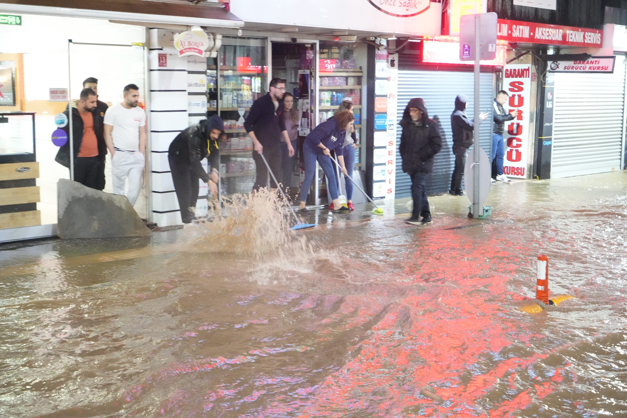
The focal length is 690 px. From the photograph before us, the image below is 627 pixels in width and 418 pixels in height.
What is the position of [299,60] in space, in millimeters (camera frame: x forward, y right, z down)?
(12242, -251, -2645)

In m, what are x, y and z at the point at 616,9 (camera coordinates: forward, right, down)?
(17.88, 7.87, -5.19)

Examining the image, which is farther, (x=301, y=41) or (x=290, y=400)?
(x=301, y=41)

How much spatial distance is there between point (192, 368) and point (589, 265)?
5516 millimetres

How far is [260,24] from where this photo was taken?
411 inches

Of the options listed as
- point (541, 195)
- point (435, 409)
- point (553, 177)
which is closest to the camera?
point (435, 409)

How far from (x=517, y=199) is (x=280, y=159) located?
5.24 m

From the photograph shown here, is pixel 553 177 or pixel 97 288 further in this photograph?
pixel 553 177

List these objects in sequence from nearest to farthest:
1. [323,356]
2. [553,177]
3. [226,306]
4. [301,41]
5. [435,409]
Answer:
[435,409]
[323,356]
[226,306]
[301,41]
[553,177]

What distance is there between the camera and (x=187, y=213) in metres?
10.3

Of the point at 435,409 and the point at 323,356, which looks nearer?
the point at 435,409

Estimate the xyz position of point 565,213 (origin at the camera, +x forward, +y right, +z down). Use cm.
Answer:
(1228, 451, 7)

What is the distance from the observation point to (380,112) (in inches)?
516

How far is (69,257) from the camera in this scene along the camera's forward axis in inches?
334

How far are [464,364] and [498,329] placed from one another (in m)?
0.93

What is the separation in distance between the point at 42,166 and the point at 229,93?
3198mm

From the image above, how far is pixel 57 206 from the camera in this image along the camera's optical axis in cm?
931

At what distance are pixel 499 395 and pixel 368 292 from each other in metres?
2.54

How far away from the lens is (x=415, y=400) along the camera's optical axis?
15.5ft

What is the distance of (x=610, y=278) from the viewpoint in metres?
7.93

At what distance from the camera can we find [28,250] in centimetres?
880

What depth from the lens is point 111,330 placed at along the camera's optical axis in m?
5.96

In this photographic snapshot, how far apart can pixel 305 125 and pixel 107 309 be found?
6741mm
